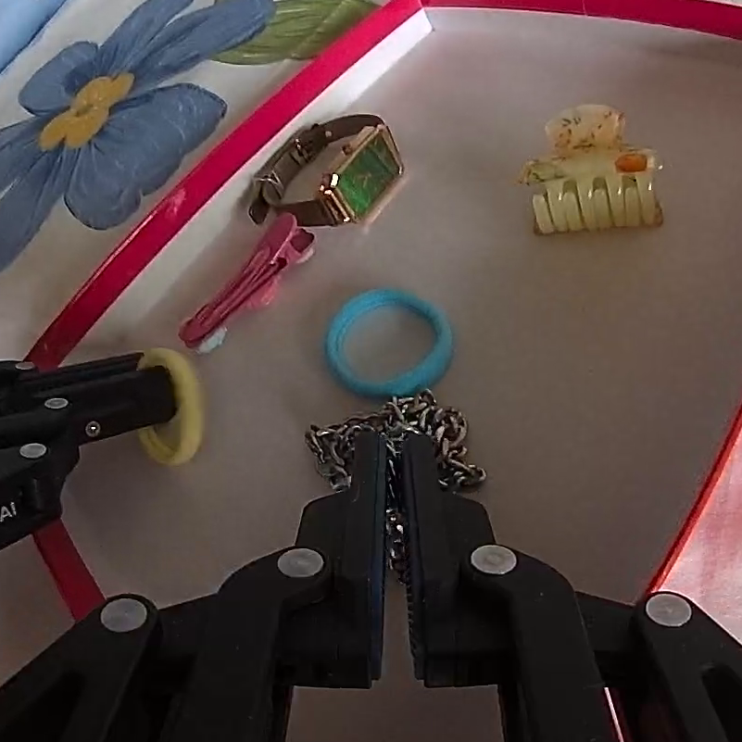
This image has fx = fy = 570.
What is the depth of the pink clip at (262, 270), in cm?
19.7
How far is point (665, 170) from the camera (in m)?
0.17
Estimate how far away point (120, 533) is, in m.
0.16
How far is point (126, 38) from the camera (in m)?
0.39
